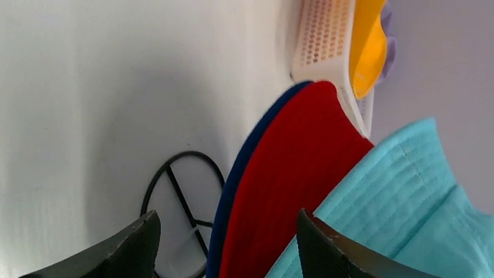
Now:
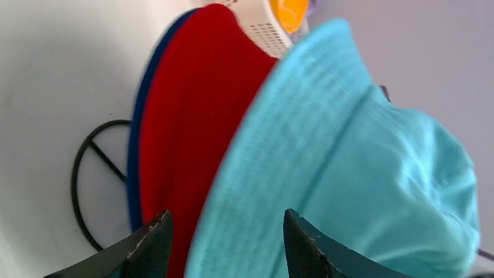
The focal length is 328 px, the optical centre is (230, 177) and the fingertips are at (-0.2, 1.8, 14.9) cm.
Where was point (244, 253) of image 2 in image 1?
out of view
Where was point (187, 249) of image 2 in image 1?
out of view
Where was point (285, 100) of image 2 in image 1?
[368, 186]
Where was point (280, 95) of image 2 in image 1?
[364, 181]
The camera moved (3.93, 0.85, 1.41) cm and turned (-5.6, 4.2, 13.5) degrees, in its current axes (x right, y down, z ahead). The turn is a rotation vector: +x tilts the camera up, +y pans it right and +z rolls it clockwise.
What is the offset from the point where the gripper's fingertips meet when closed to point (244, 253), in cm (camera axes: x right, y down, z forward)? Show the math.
Same point in image 1: out of view, so can't triangulate
Depth ~ 18.1 cm
Right of the camera = (x - centre x) * depth / focal length = (244 - 230) * 18.1 / 328 = 0.8 cm
Down from the camera = (y - centre y) * depth / focal length = (253 - 177) * 18.1 / 328 = 4.2 cm
Offset = (right, down, depth) - fingertips = (0.8, 4.2, 18.1) - (-0.2, 1.8, 14.9) = (1.0, 2.4, 3.2) cm
Would closing now pinch that exact spot? no
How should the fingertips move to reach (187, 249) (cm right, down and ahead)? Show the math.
Same point in image 1: out of view, so can't triangulate
Depth ~ 18.1 cm
Right of the camera = (x - centre x) * depth / focal length = (187 - 230) * 18.1 / 328 = -2.4 cm
Down from the camera = (y - centre y) * depth / focal length = (249 - 177) * 18.1 / 328 = 4.0 cm
Offset = (right, down, depth) - fingertips = (-2.4, 4.0, 18.1) - (-0.2, 1.8, 14.9) = (-2.2, 2.2, 3.2) cm
Would closing now pinch that exact spot? no
